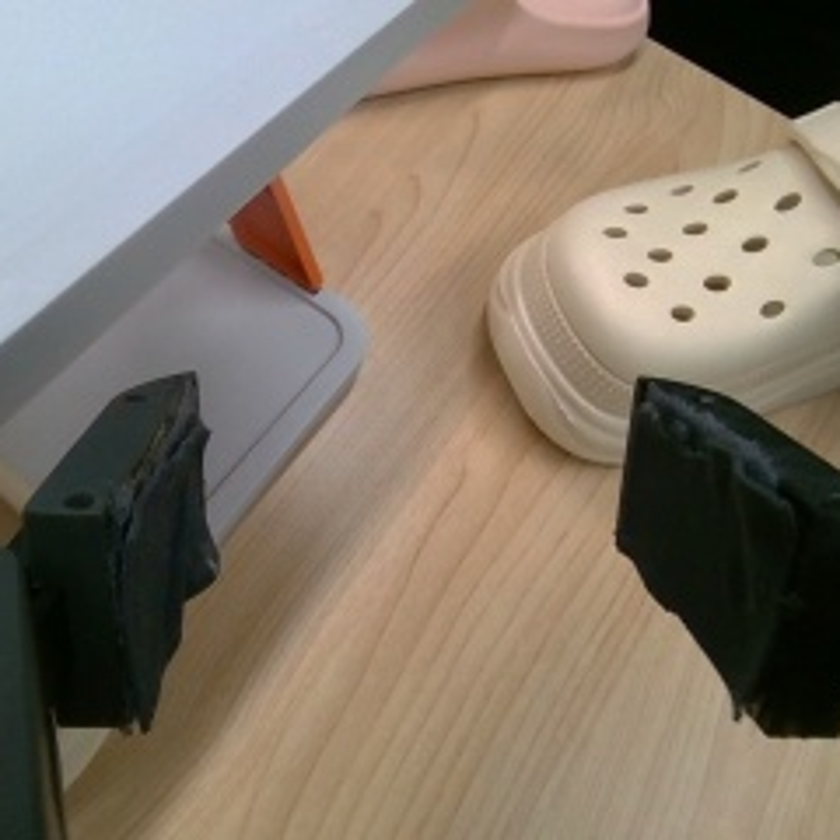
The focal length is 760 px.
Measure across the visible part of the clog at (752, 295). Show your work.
True size ≈ 10.5 cm
Edge pixels: (703, 168), (794, 403)
Size in pixels = sqrt((794 - 703)^2 + (403 - 168)^2) = 252 px
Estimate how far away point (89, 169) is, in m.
0.095
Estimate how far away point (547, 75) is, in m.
0.421
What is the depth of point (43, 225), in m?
0.089
